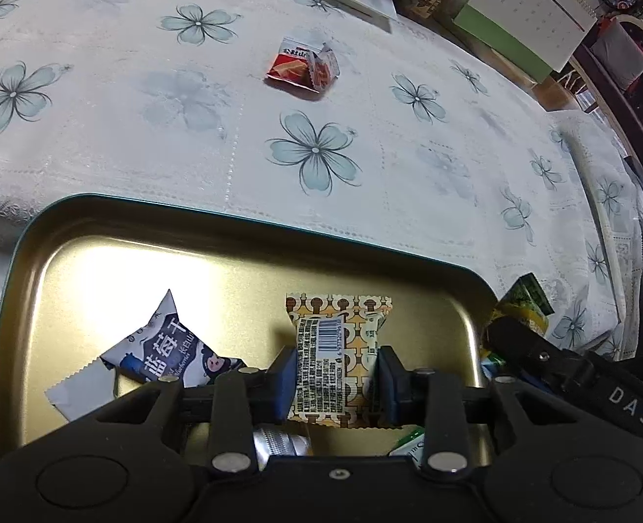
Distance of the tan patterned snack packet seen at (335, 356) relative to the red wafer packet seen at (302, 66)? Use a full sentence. In the real scene, the red wafer packet seen at (302, 66) and the tan patterned snack packet seen at (335, 356) are separated by 10.3in, point to point.
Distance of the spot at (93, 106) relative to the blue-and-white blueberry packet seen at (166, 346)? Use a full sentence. In the real scene, the blue-and-white blueberry packet seen at (166, 346) and the spot at (93, 106) are separated by 7.3in, point to point.
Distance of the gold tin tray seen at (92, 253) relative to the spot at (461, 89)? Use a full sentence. In the real scene, the spot at (461, 89) and the gold tin tray seen at (92, 253) are separated by 19.0in, point to point.
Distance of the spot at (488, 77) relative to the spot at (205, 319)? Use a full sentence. In the real scene, the spot at (205, 319) and the spot at (488, 77) are separated by 23.4in, point to point.
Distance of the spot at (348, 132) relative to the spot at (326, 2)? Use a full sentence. In the real scene, the spot at (326, 2) and the spot at (348, 132) are separated by 9.7in, point to point.
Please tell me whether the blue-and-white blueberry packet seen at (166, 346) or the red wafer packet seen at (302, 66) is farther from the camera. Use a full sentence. Ranking the blue-and-white blueberry packet seen at (166, 346) and the red wafer packet seen at (302, 66) by depth, the farther comes out as the red wafer packet.
